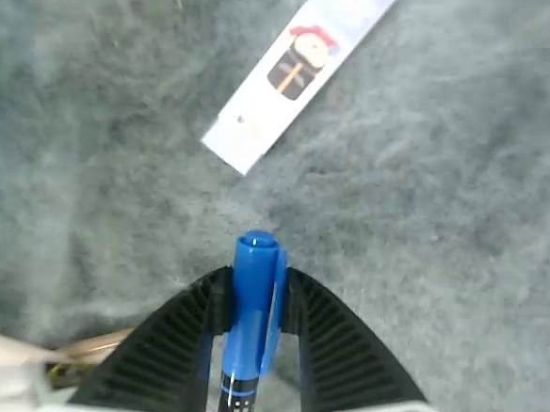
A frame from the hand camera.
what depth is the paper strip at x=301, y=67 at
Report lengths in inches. Roughly 4.8 inches from the viewpoint.
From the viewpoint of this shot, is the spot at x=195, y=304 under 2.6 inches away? Nope.
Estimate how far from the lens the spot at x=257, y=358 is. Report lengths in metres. 0.127 metres.
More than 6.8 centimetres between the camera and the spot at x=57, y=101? Yep.
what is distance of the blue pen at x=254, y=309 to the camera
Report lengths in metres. Somewhere near 0.123 metres.
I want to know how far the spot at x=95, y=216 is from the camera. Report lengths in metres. The camera is 0.141 metres from the spot at x=95, y=216.
